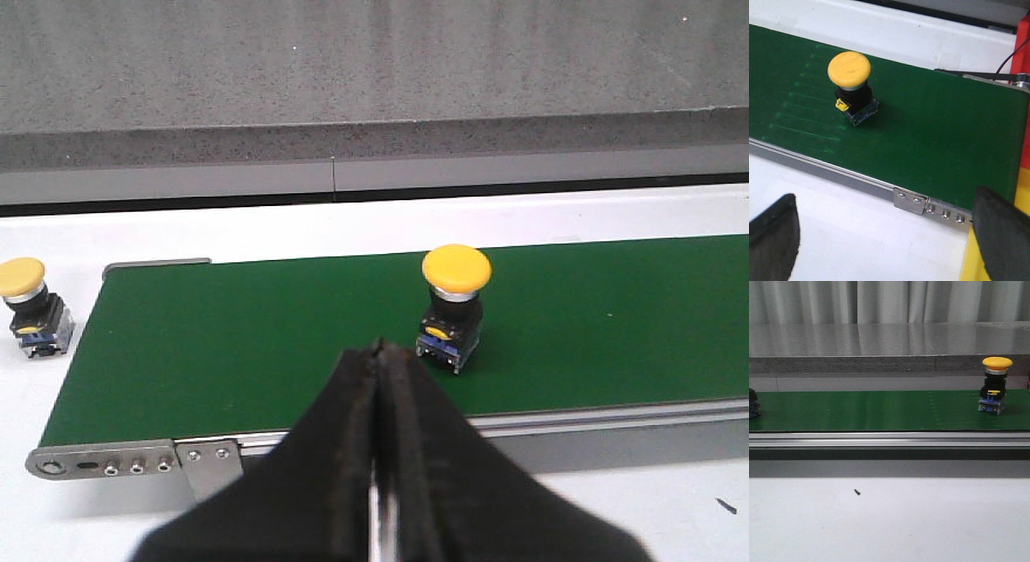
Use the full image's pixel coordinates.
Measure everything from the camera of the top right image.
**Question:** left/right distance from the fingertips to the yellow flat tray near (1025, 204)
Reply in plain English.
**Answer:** Close to 159 millimetres to the right.

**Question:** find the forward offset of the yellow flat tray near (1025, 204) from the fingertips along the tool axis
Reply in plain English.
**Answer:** 188 millimetres or so.

